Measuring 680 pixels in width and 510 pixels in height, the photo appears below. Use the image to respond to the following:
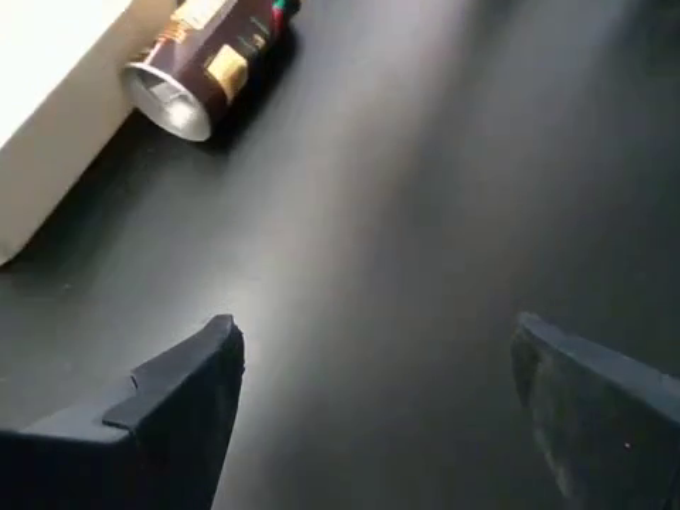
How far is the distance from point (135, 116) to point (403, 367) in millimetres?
196

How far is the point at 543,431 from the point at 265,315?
0.150 metres

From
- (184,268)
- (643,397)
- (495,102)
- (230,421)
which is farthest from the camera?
(495,102)

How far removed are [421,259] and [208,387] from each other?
0.560ft

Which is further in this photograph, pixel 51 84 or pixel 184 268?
pixel 184 268

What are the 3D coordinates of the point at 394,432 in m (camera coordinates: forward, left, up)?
(0.208, -0.025, -0.081)

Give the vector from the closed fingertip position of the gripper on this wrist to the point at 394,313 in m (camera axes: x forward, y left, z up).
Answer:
(0.118, -0.018, -0.009)

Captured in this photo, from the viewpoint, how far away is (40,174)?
20.2cm

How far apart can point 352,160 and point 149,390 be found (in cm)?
20.2

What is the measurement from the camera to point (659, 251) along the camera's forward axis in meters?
0.253

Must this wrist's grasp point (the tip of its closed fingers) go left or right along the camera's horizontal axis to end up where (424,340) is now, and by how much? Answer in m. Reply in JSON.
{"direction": "right", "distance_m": 0.033}

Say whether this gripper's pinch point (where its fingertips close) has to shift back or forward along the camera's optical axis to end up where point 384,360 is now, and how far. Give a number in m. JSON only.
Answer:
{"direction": "forward", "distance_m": 0.109}

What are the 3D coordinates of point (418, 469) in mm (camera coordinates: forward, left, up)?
(204, -35, -96)

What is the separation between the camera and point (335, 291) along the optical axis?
228mm

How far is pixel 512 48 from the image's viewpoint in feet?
0.961

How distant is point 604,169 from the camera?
26.9cm

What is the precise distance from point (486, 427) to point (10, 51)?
32.0 centimetres

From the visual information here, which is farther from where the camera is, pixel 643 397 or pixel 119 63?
pixel 119 63

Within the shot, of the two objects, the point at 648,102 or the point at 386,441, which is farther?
the point at 648,102

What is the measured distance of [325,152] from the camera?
254 mm

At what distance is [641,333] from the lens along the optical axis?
0.775ft

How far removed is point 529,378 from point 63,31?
299 millimetres

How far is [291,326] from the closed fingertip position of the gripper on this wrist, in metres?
0.116

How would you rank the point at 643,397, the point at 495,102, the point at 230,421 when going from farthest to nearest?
the point at 495,102 → the point at 230,421 → the point at 643,397

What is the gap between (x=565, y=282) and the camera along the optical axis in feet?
0.793

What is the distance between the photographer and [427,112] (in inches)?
10.62

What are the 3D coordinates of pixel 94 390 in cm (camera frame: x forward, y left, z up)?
(20.1, 11.0, -6.0)
